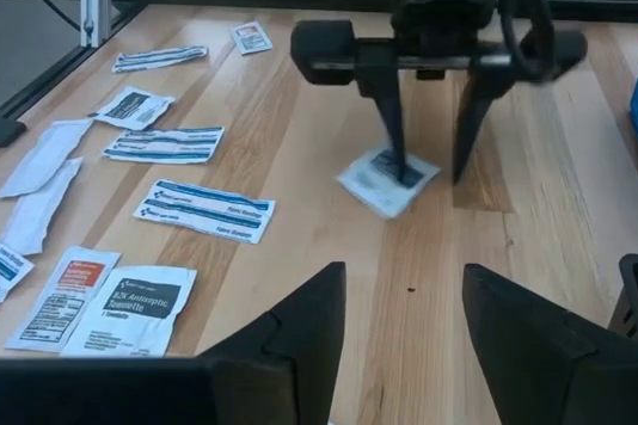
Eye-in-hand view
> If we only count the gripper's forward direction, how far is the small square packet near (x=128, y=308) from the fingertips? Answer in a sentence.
Ignoring sideways offset, the small square packet near (x=128, y=308) is ahead of the fingertips along the tool axis by 8.3 cm.
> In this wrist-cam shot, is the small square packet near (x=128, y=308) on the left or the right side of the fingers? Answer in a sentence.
Horizontally, the small square packet near (x=128, y=308) is offset from the gripper to the left.
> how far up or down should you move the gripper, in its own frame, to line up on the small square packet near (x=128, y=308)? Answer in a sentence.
The TCP, moving up or down in the gripper's frame to center on the small square packet near (x=128, y=308), needs to go 6.9 cm down.
